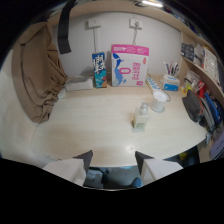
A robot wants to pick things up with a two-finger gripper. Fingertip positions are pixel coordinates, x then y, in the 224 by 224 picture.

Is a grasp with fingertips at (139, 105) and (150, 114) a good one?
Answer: Yes

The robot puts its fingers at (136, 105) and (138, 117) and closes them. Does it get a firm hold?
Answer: No

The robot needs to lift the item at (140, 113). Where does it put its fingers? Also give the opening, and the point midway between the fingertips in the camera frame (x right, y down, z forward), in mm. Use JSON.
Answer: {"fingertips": [[134, 110], [151, 111]], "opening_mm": 64, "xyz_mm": [108, -5, 290]}

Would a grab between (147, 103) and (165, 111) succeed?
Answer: No

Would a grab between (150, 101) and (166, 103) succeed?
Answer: Yes

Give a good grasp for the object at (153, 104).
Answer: [[150, 97], [166, 104]]

